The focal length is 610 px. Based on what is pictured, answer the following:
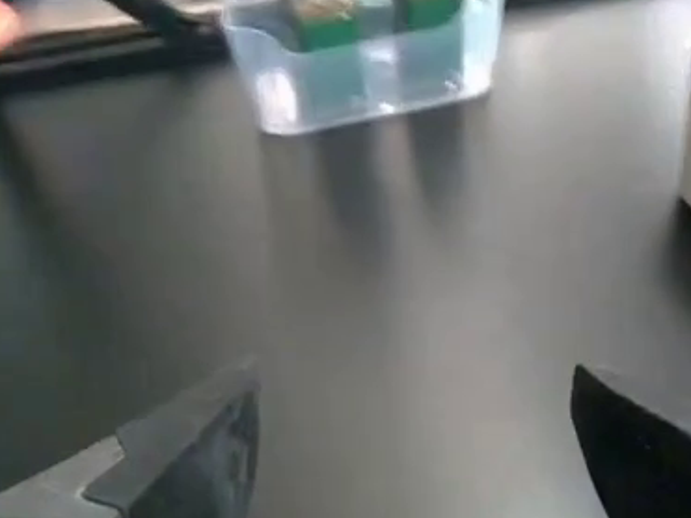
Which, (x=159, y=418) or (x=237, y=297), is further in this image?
(x=237, y=297)

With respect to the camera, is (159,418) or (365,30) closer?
(159,418)

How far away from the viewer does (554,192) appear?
366mm

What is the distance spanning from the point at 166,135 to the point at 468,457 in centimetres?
37.9

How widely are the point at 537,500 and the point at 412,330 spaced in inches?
3.97

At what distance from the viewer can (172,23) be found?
0.600 m

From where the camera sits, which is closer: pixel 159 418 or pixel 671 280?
pixel 159 418

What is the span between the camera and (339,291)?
1.055 ft

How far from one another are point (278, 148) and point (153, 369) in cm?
21.9

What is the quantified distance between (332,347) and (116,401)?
0.338 ft

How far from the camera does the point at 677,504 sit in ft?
0.244

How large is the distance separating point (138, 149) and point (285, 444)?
325 millimetres

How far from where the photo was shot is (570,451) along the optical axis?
228mm

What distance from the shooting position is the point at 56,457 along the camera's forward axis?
25.9 cm

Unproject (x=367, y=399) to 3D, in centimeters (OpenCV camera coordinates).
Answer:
(1.0, 6.1, 26.2)

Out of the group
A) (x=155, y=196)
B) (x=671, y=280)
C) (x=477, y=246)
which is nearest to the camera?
(x=671, y=280)

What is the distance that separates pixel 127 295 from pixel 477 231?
20.2cm

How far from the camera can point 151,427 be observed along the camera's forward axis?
0.076 m

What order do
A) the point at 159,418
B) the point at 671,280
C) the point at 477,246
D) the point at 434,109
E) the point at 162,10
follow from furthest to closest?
1. the point at 162,10
2. the point at 434,109
3. the point at 477,246
4. the point at 671,280
5. the point at 159,418

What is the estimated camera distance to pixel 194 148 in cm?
47.8

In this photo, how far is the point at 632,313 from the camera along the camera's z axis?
0.280 metres

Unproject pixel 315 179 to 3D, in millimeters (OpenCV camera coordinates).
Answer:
(-20, -53, 415)

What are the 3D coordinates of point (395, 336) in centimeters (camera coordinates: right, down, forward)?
(2.4, 3.7, 29.0)
